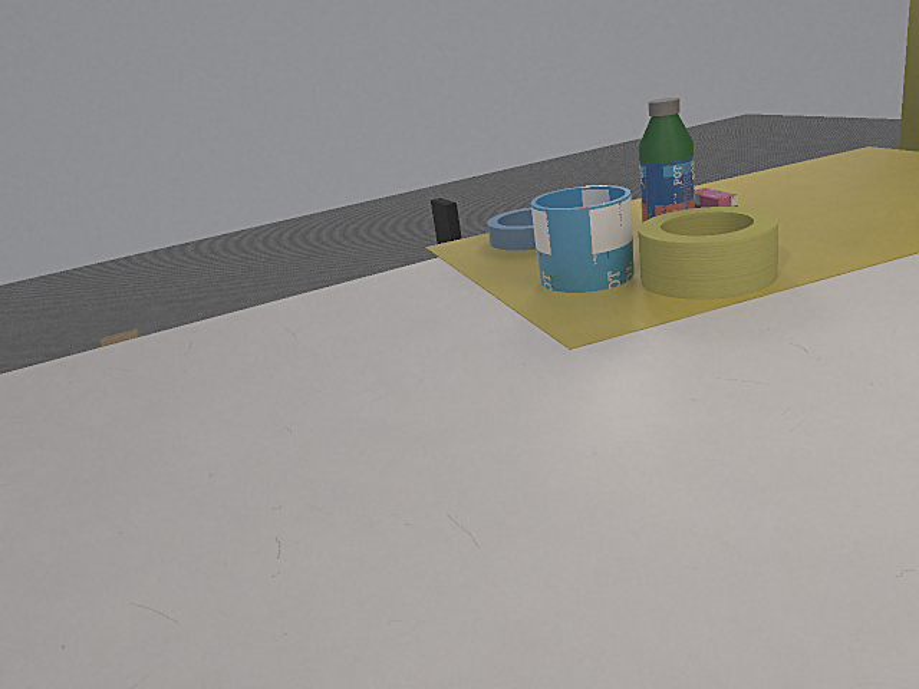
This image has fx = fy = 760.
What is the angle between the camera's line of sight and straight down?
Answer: ~68 deg.
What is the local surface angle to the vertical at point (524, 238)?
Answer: ~0 deg.
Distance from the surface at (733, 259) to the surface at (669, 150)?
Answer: ~183 millimeters.
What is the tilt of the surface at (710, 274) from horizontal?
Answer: ~90 deg.
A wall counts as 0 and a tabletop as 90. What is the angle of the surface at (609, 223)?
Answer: ~0 deg.
